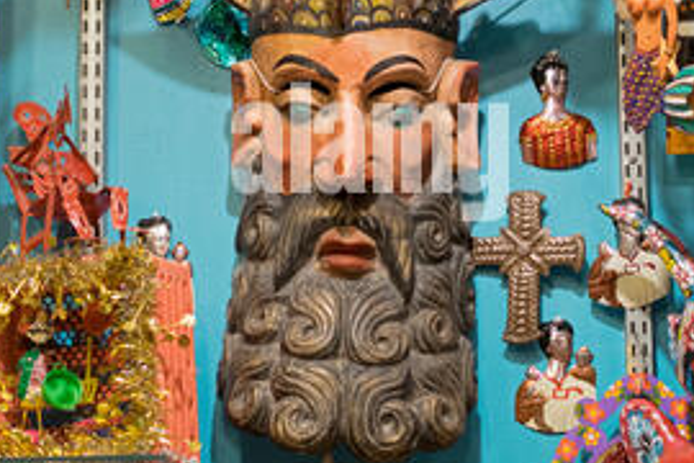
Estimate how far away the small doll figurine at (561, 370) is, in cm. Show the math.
Opposite edges: (569, 322), (528, 429)
Actual size ≈ 14.4 cm
Apparent size = √((569 − 528)² + (429 − 322)²) = 115 px
Focal length ≈ 2020 px
Depth = focal length × actual size / apparent size = 2020 × 14.4 / 115 = 252.9 cm
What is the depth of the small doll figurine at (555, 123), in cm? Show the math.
Opposite edges: (555, 51), (554, 171)
Actual size ≈ 15.4 cm
Apparent size = √((555 − 554)² + (171 − 51)²) = 120 px
Depth = focal length × actual size / apparent size = 2020 × 15.4 / 120 = 259.2 cm
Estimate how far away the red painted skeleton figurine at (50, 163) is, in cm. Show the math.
Opposite edges: (22, 102), (53, 247)
Actual size ≈ 17.9 cm
Apparent size = √((53 − 22)² + (247 − 102)²) = 148 px
Depth = focal length × actual size / apparent size = 2020 × 17.9 / 148 = 244.3 cm
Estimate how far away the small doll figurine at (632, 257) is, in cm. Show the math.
Opposite edges: (629, 196), (629, 310)
Actual size ≈ 14.3 cm
Apparent size = 310 − 196 = 114 px
Depth = focal length × actual size / apparent size = 2020 × 14.3 / 114 = 253.4 cm
